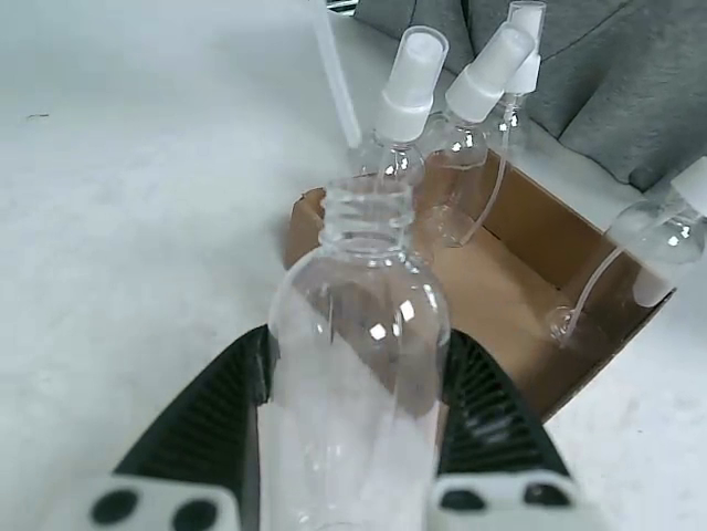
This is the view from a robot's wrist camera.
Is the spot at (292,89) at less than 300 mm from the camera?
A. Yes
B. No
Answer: B
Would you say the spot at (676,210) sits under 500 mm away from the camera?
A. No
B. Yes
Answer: B
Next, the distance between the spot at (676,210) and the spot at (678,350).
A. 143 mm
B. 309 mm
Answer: A
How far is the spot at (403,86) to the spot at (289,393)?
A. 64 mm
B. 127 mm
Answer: B
